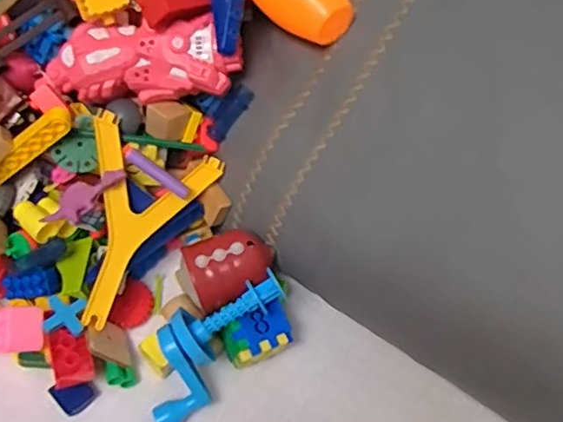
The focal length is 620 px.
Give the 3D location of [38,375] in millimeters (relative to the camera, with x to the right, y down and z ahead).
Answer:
(-212, 144, 527)

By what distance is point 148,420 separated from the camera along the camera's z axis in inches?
20.50

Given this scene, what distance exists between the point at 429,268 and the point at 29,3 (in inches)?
16.35

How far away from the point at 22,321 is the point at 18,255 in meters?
0.077

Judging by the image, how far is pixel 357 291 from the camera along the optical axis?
1.698ft

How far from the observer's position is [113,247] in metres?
0.527

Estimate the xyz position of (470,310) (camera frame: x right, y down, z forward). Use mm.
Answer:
(143, 76, 488)

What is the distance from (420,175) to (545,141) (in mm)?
89

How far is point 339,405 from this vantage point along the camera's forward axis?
545mm

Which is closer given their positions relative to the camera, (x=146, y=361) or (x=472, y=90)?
(x=472, y=90)

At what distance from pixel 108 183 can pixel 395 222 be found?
243 mm

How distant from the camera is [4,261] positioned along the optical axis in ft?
1.790

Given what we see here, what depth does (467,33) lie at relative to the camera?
1.616ft

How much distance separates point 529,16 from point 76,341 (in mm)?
437

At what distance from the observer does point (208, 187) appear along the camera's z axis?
57.2 cm

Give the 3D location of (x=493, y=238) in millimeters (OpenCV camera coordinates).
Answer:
(157, 21, 482)

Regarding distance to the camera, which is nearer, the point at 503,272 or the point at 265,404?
the point at 503,272

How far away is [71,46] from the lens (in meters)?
0.541

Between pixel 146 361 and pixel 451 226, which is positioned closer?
pixel 451 226

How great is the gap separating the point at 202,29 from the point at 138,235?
18.8 centimetres

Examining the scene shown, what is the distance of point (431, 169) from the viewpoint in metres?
0.494
